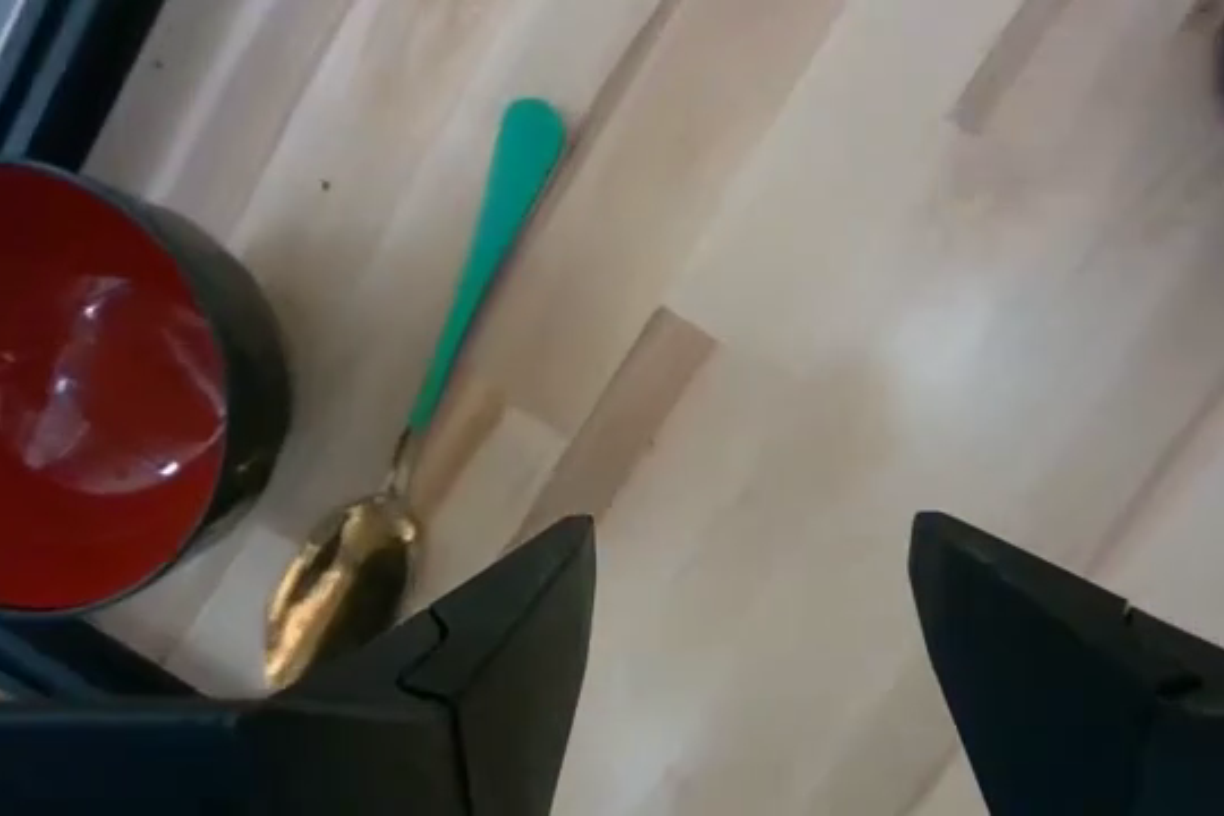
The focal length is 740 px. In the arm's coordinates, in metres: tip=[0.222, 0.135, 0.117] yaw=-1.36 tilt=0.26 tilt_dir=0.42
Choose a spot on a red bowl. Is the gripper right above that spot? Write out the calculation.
Red bowl: at (98, 377)
Where the gripper would land: (746, 435)
Error right in the picture ≈ -0.188 m
Error up in the picture ≈ 0.021 m
Picture right, in the arm's axes = (cos(yaw), sin(yaw)) = (cos(-1.36), sin(-1.36)) = (0.209, -0.978)
Picture up, in the arm's axes = (-sin(yaw), cos(yaw)) = (0.978, 0.209)
Move = error right * picture right + error up * picture up = -0.188 * (0.209, -0.978) + 0.021 * (0.978, 0.209) = (-0.019, 0.188) m
Goal = tip + move = (0.222, 0.135) + (-0.019, 0.188) = (0.203, 0.323) m
Length of the move = sqrt((-0.019)^2 + 0.188^2) = 0.189 m
Lined up (within 0.02 m)? 0.189 >= 0.02, so no
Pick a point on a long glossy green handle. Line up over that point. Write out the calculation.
Long glossy green handle: at (531, 132)
Where the gripper would land: (746, 435)
Error right in the picture ≈ -0.067 m
Error up in the picture ≈ 0.095 m
Picture right, in the arm's axes = (cos(yaw), sin(yaw)) = (cos(-1.36), sin(-1.36)) = (0.209, -0.978)
Picture up, in the arm's axes = (-sin(yaw), cos(yaw)) = (0.978, 0.209)
Move = error right * picture right + error up * picture up = -0.067 * (0.209, -0.978) + 0.095 * (0.978, 0.209) = (0.079, 0.085) m
Goal = tip + move = (0.222, 0.135) + (0.079, 0.085) = (0.301, 0.220) m
Length of the move = sqrt(0.079^2 + 0.085^2) = 0.116 m
Already lined up (within 0.02 m)? 0.116 >= 0.02, so no
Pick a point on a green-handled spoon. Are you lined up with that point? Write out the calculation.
Green-handled spoon: at (345, 581)
Where the gripper would land: (746, 435)
Error right in the picture ≈ -0.125 m
Error up in the picture ≈ -0.044 m
Picture right, in the arm's axes = (cos(yaw), sin(yaw)) = (cos(-1.36), sin(-1.36)) = (0.209, -0.978)
Picture up, in the arm's axes = (-sin(yaw), cos(yaw)) = (0.978, 0.209)
Move = error right * picture right + error up * picture up = -0.125 * (0.209, -0.978) + (-0.044) * (0.978, 0.209) = (-0.069, 0.113) m
Goal = tip + move = (0.222, 0.135) + (-0.069, 0.113) = (0.153, 0.248) m
Length of the move = sqrt((-0.069)^2 + 0.113^2) = 0.132 m
Lined up (within 0.02 m)? 0.132 >= 0.02, so no
